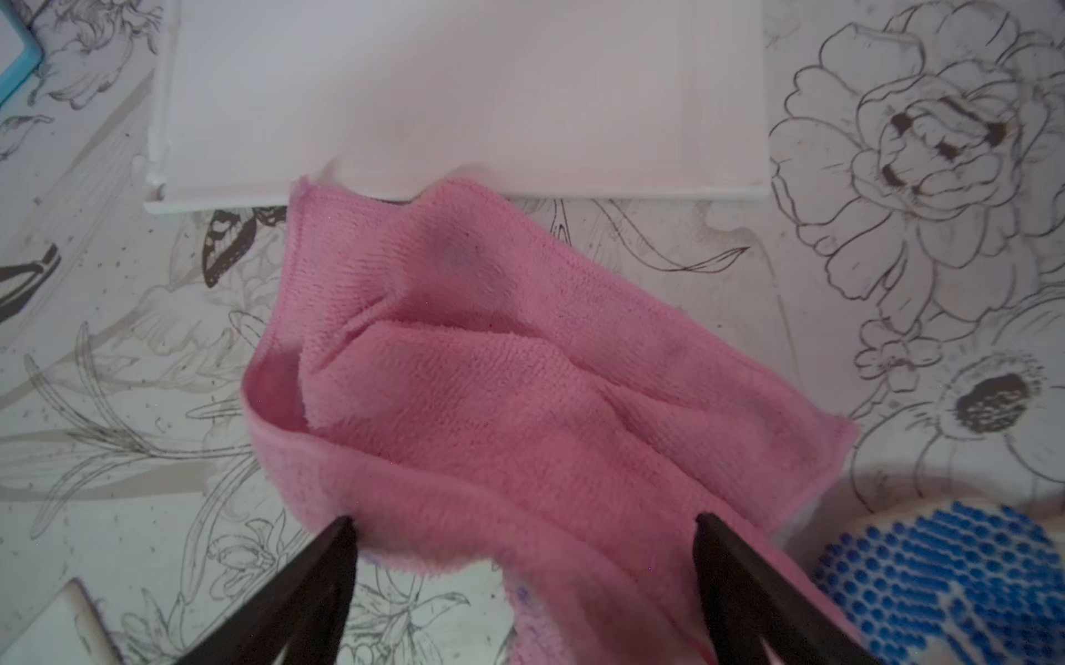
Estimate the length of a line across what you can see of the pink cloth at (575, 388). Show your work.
Physical span ≈ 9.3 cm
Edge pixels: (470, 560), (637, 289)
Span in pixels = sqrt((637 - 470)^2 + (560 - 289)^2) = 318 px
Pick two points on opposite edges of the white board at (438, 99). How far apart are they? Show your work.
Physical span ≈ 26.0 cm
Edge pixels: (154, 106), (764, 91)
Span in pixels = sqrt((764 - 154)^2 + (106 - 91)^2) = 610 px
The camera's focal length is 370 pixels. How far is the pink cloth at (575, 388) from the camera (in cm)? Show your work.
Depth = focal length * physical span / span in pixels = 370 * 9.3 / 318 = 10.8 cm
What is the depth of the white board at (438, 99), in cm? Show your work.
Depth = focal length * physical span / span in pixels = 370 * 26.0 / 610 = 15.8 cm
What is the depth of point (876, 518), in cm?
11.0
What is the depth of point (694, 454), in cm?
11.9
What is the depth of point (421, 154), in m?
0.15
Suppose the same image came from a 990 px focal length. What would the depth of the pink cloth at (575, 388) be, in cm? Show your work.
Depth = focal length * physical span / span in pixels = 990 * 9.3 / 318 = 29.0 cm
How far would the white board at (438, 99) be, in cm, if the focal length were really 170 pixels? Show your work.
Depth = focal length * physical span / span in pixels = 170 * 26.0 / 610 = 7.2 cm
